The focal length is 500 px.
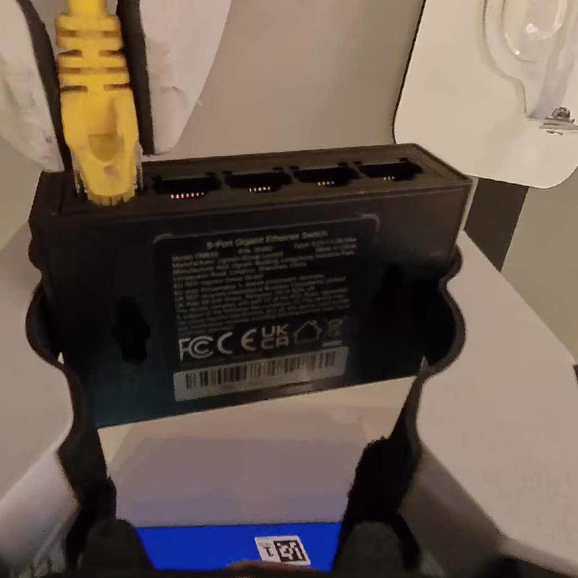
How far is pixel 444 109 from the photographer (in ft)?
1.176

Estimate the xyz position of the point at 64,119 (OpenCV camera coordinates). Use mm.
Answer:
(-37, -28, 76)

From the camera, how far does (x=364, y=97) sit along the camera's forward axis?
34.0 cm

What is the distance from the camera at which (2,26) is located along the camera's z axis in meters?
0.066

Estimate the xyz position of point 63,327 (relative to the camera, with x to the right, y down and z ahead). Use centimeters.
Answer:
(-4.4, 0.7, 9.2)

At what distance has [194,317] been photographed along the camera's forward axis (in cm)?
9.9

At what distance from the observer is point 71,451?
0.225ft

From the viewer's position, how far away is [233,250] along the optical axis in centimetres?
9.3

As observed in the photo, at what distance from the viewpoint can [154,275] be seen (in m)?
0.091

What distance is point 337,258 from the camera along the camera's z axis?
0.102 m

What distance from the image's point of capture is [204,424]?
1.282 ft
